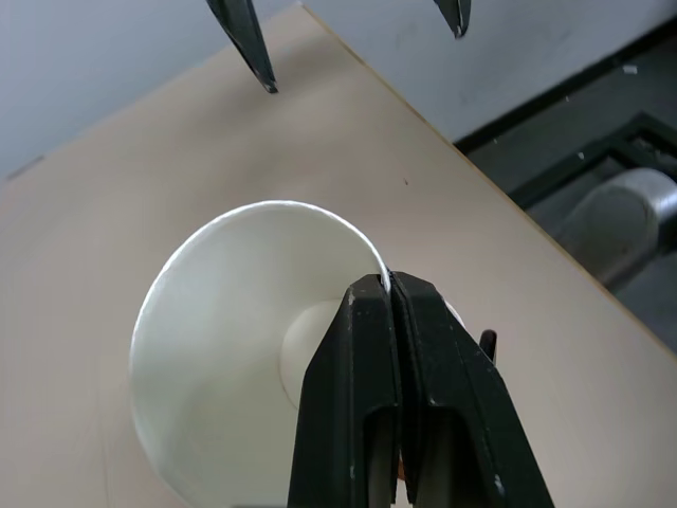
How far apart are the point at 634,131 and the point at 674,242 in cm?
68.9

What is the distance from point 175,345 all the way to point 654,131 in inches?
46.58

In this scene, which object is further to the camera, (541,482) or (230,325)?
(230,325)

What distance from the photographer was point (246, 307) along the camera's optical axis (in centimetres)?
13.3

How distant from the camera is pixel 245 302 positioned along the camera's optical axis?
13.1 centimetres

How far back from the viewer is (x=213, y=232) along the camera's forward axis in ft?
0.363

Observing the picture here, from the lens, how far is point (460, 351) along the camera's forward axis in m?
0.066

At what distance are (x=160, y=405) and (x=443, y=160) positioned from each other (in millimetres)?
333

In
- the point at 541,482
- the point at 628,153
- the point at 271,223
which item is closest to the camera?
the point at 541,482

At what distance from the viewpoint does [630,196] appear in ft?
1.347

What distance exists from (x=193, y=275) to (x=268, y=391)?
55 mm

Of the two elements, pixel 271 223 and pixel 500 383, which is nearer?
pixel 500 383

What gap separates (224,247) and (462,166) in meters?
0.303

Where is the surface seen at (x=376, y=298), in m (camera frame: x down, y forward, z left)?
(0.008, 0.077, -0.007)

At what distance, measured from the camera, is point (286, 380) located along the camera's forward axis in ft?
0.516

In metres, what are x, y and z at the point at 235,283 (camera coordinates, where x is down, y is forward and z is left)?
(0.008, 0.122, 0.030)

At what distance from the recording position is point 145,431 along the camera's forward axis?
9.5cm

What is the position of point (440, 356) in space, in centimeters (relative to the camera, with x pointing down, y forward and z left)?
(1.5, 6.4, -1.6)

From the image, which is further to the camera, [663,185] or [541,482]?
[663,185]

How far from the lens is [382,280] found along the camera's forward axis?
8.9 cm

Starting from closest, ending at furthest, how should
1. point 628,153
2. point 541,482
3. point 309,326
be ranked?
point 541,482 → point 309,326 → point 628,153

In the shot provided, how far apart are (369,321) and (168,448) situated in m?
0.060

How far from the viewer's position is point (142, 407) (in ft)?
0.317
